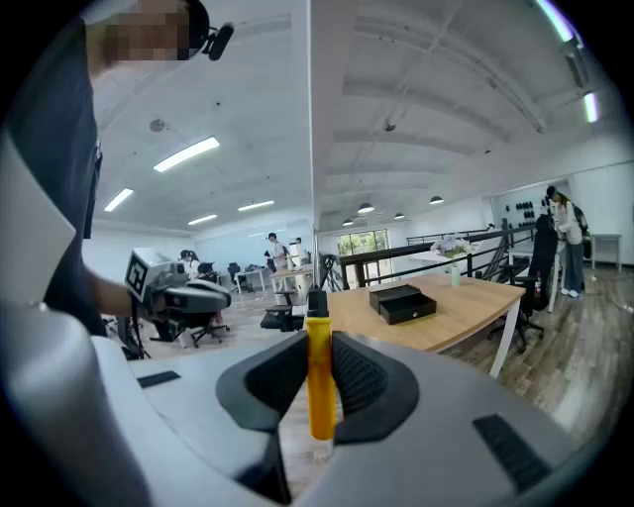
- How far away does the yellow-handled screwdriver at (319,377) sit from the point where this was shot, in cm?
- 9.8 cm
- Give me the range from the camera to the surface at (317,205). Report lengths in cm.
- 365.2 cm
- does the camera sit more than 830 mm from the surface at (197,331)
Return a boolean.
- true
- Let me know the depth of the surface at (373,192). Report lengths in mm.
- 5865 mm
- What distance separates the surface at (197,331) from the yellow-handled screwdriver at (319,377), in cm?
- 308.7 cm
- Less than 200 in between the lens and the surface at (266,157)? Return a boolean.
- true
